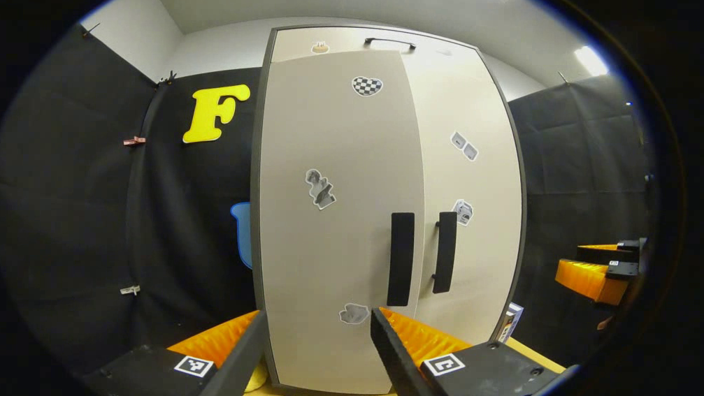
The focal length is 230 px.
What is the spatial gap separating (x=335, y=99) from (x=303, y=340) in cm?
46.2

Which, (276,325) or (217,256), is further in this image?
(217,256)

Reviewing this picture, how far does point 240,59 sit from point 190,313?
141.7 cm

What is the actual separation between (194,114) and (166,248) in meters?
0.677

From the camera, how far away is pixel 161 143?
67.2 cm

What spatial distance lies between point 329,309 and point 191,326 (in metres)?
0.876

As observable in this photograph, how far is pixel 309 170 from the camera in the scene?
1.077 feet

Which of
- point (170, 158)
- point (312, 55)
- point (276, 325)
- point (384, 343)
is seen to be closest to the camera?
point (384, 343)

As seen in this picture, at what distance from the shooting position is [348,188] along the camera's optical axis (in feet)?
1.037

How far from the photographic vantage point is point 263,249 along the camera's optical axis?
32.2 centimetres

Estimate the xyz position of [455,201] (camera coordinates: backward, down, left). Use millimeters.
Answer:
(-353, 5, -177)

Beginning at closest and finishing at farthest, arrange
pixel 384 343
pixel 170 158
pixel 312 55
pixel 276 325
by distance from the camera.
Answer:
pixel 384 343 → pixel 276 325 → pixel 312 55 → pixel 170 158

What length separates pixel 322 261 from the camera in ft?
1.039

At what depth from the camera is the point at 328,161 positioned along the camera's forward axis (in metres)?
0.325

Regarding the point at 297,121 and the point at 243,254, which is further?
the point at 243,254

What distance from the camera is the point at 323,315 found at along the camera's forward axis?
0.309 m

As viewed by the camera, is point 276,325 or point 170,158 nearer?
point 276,325

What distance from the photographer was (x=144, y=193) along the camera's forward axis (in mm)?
626

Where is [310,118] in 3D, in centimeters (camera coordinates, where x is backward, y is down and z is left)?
(-33.6, -14.7, 6.3)

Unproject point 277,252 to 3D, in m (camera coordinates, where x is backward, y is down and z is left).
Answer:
(-0.321, 0.096, 0.113)

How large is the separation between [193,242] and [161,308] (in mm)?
417

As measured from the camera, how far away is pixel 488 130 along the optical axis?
0.379m

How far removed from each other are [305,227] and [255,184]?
11.6 cm
